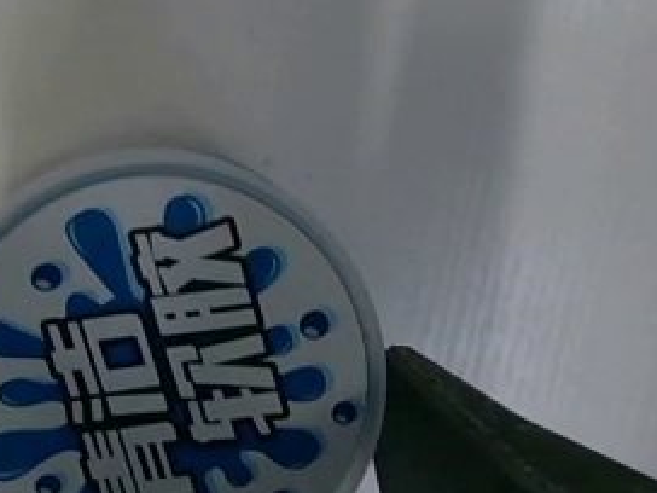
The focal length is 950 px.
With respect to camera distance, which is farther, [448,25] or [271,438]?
[448,25]

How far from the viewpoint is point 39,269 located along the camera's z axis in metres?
0.130

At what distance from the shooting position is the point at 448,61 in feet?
0.663

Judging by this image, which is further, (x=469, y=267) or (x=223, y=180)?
(x=469, y=267)

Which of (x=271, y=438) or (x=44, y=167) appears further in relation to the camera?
(x=44, y=167)

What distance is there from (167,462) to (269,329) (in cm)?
2.4

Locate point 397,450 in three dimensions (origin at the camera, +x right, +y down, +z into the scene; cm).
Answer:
(0.9, 2.9, 13.7)

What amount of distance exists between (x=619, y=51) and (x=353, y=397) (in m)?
0.111

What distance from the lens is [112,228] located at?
130 mm

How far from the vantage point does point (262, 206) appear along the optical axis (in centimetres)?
13.3

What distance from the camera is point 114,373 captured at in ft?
0.432

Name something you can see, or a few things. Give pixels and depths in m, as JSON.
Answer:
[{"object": "tape roll", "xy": [150, 409], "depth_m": 0.133}]

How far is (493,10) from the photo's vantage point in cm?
20.3

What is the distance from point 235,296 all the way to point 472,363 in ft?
0.303

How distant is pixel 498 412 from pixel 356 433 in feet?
0.089

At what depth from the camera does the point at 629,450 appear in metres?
0.224

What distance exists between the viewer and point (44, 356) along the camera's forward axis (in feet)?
0.426

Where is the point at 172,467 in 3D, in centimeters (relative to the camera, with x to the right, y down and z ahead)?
(-2.2, 3.2, 13.4)
